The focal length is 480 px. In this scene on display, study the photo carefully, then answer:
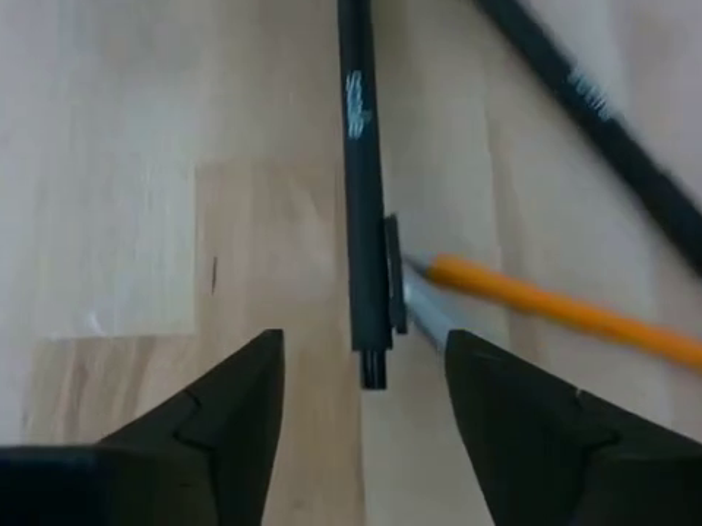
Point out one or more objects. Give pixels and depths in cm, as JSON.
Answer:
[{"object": "orange pencil", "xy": [585, 316], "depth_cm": 14.1}]

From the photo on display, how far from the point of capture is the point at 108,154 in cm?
14.7

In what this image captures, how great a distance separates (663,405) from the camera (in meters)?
0.14

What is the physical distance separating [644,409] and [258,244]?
5.00 inches

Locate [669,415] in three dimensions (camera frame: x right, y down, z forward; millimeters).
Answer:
(94, 46, 145)

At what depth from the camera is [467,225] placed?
148 millimetres

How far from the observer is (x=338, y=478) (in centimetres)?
13.6

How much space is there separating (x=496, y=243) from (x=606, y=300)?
0.04 meters

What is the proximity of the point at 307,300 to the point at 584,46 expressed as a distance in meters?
0.13

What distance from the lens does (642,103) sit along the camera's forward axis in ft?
0.54

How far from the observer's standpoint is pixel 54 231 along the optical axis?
13.9cm

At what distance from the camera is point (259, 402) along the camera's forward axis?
78 millimetres

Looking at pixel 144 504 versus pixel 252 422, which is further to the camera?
pixel 252 422

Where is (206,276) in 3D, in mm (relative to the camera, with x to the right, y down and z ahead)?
(-45, 4, 144)

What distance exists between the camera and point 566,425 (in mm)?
65

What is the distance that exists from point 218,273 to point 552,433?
0.347ft

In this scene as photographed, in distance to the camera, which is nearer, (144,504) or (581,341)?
(144,504)
